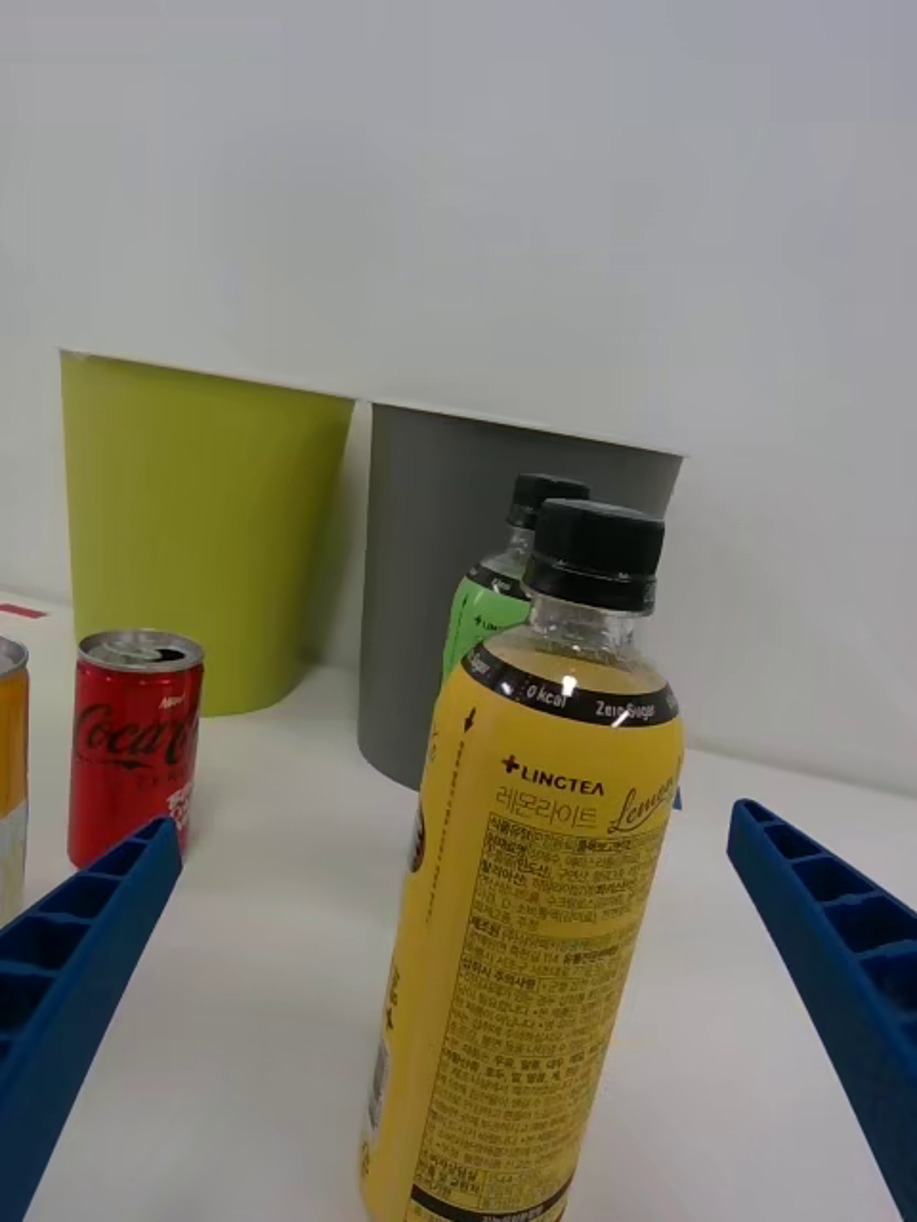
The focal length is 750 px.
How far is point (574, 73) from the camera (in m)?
0.50
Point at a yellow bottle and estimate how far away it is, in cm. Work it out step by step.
Position in the image: (537, 898)
Edge pixels: (414, 850), (649, 889)
Span in pixels = sqrt((649 - 414)^2 + (889 - 850)^2) = 238 px
Actual span: about 5.8 cm
Distance from the camera = focal length * actual span / span in pixels = 750 * 5.8 / 238 = 18.3 cm
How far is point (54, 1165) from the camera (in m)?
0.21
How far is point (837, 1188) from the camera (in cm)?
25.0
